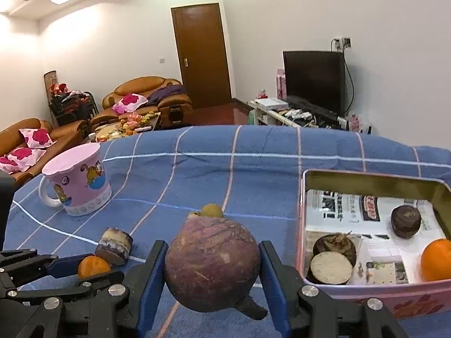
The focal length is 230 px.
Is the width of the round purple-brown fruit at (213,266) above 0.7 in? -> yes
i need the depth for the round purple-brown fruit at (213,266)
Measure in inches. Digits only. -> 3.4
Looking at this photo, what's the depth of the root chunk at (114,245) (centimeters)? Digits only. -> 20.1
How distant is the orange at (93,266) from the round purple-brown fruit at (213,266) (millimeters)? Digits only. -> 144
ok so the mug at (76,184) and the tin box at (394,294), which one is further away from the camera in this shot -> mug
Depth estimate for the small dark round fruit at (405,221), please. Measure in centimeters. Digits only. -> 17.1
